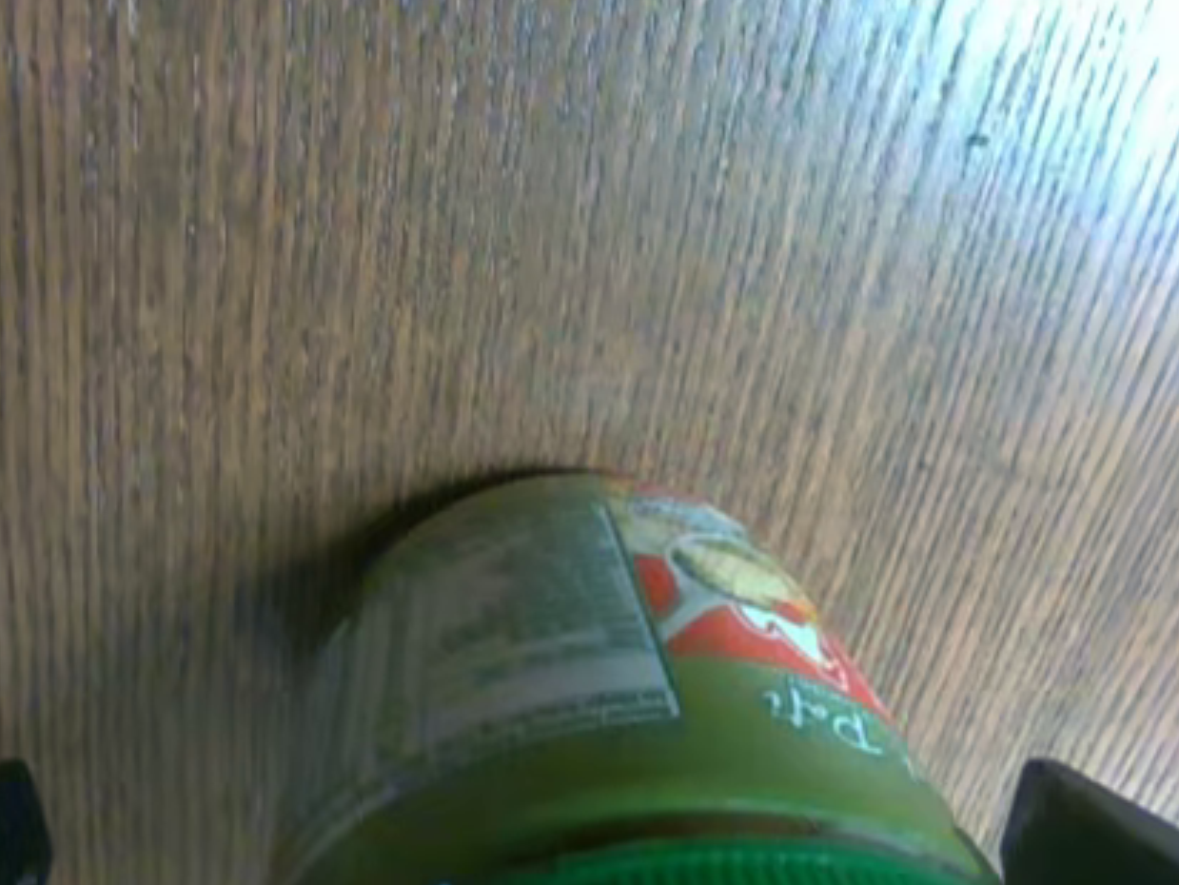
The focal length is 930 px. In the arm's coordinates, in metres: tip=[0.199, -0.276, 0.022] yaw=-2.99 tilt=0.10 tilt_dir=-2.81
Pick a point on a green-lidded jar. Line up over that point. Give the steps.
Green-lidded jar: pixel (600, 760)
Going straight down, the gripper lands at: (511, 634)
Gap right in the picture ≈ 0.003 m
Gap up in the picture ≈ 0.026 m (as if seen from straight overhead; perspective puts the point's pixel below the landing spot)
Picture right, in the arm's axes = (cos(yaw), sin(yaw)) = (cos(-2.99), sin(-2.99)) = (-0.989, -0.151)
Picture up, in the arm's axes = (-sin(yaw), cos(yaw)) = (0.151, -0.989)
Move = gap right × picture right + gap up × picture up = 0.003 × (-0.989, -0.151) + 0.026 × (0.151, -0.989) = (0.001, -0.026) m
Goal = tip + move = (0.199, -0.276) + (0.001, -0.026) = (0.200, -0.302) m
Distance to move = √(0.001² + (-0.026)²) = 0.026 m
Already lined up (within 0.02 m)? 0.026 ≥ 0.02, so no
